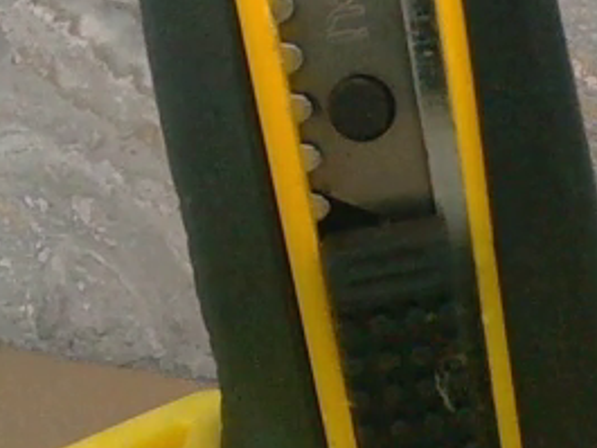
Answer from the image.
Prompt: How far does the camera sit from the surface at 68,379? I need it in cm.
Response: Around 29.4 centimeters.

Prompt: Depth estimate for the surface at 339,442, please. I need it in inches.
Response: 3.0 inches from the camera.

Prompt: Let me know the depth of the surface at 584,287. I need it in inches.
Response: The camera is 2.8 inches from the surface at 584,287.

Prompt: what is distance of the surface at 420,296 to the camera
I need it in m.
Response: Roughly 0.074 meters.

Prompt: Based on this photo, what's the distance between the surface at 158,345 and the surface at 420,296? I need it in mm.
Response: Best guess: 232 millimeters.

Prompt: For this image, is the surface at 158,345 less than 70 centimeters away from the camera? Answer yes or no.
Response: Yes.

